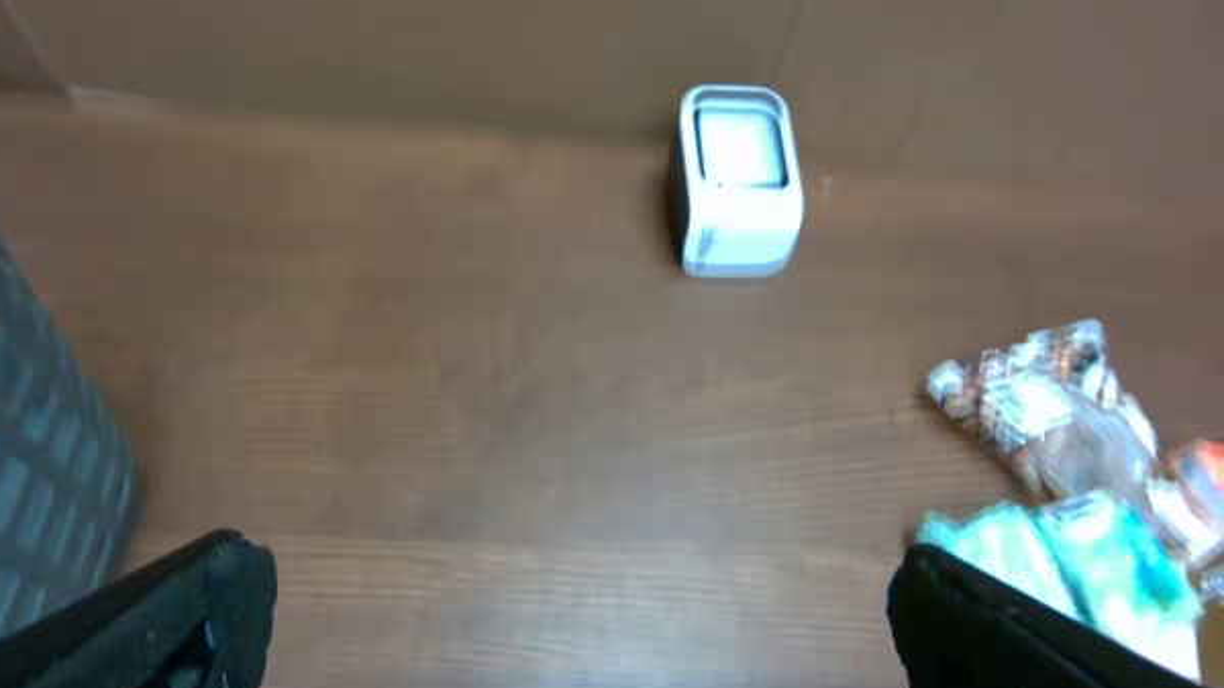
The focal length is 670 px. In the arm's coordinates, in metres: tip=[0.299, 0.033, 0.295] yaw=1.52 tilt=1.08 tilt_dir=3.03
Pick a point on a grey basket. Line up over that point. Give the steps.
Grey basket: at (29, 490)
Going straight down, the gripper lands: below the image
Offset right in the image ~ -0.199 m
Offset up in the image ~ 0.073 m
Image right, in the arm's axes = (cos(yaw), sin(yaw)) = (cos(1.52), sin(1.52)) = (0.051, 0.999)
Image up, in the arm's axes = (-sin(yaw), cos(yaw)) = (-0.999, 0.051)
Move = offset right * image right + offset up * image up = -0.199 * (0.051, 0.999) + 0.073 * (-0.999, 0.051) = (-0.083, -0.195) m
Target = tip + move = (0.299, 0.033) + (-0.083, -0.195) = (0.216, -0.162) m
Distance to move = sqrt((-0.083)**2 + (-0.195)**2) = 0.212 m
Lined up before the move (within 0.02 m)? 0.212 >= 0.02, so no
